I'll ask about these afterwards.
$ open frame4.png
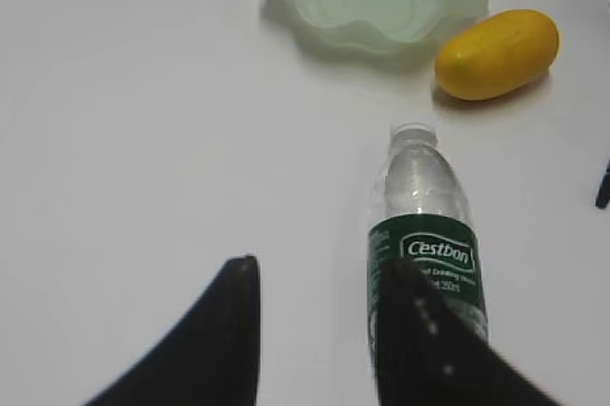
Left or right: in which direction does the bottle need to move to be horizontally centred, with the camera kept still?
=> left
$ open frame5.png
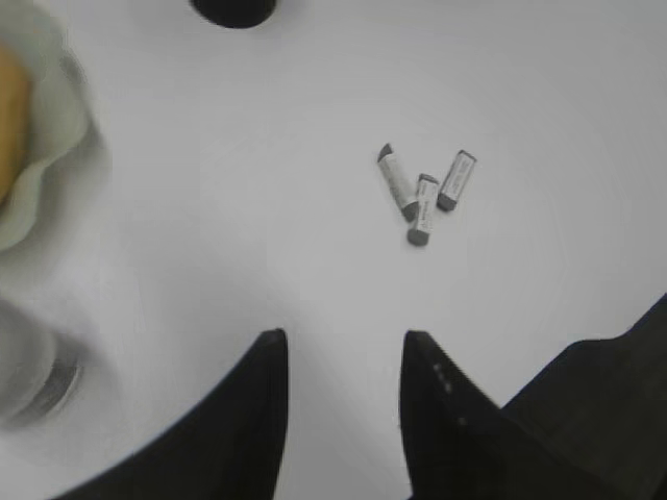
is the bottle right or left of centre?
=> left
